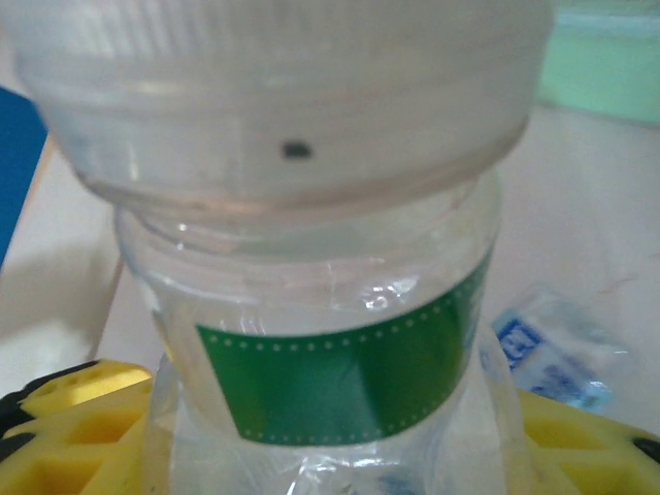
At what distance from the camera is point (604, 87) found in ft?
0.686

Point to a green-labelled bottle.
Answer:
(330, 382)

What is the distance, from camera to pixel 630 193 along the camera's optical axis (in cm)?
22.1

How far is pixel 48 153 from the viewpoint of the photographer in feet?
1.839

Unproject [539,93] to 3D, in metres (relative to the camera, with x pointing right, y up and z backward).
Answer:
(0.133, 0.096, -0.251)

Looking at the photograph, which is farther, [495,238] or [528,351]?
[495,238]

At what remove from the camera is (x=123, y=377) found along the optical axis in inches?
8.49

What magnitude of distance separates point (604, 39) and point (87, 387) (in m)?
0.299

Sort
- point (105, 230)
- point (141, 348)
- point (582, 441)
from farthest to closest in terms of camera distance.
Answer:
point (105, 230), point (141, 348), point (582, 441)

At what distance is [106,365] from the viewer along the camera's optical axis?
0.741ft

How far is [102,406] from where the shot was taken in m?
0.074

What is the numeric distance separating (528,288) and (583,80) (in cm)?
11.8

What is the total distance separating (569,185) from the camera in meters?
0.241

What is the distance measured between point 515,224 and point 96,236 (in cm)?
60.0

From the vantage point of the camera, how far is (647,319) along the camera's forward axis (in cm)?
20.3

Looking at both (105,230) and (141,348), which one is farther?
(105,230)

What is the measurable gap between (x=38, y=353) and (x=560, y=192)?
683 millimetres

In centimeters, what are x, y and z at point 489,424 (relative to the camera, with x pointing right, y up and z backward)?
(2.8, -3.1, -7.1)
